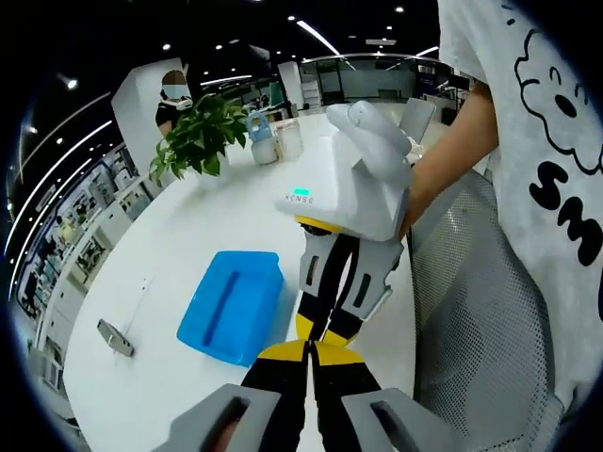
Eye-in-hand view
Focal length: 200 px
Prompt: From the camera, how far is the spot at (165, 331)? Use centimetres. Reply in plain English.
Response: The spot at (165, 331) has a depth from the camera of 28.4 cm.

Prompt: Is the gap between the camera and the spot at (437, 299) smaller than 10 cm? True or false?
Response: False.

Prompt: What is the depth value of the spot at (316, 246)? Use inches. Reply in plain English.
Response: From where the picture was taken, the spot at (316, 246) is about 6.7 in away.

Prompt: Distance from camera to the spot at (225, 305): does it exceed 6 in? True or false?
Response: True.

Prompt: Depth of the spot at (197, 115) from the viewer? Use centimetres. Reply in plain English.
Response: From the lens, the spot at (197, 115) is about 47.4 cm away.

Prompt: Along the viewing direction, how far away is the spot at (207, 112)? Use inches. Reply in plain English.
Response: The spot at (207, 112) sits 19.0 in from the camera.

